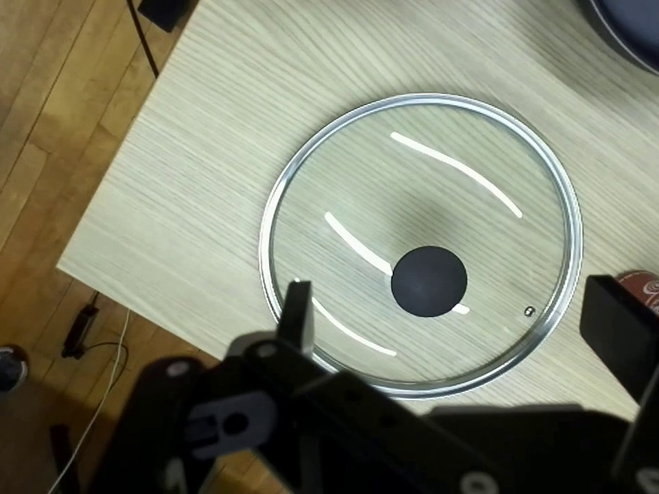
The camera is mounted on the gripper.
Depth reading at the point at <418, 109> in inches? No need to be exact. 16 inches
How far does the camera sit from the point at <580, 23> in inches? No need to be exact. 15 inches
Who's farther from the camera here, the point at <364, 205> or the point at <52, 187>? the point at <52, 187>
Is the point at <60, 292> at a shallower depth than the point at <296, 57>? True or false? false
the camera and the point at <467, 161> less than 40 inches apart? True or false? true
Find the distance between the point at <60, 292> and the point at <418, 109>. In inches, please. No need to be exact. 50 inches
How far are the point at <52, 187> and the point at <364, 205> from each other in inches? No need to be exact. 44 inches
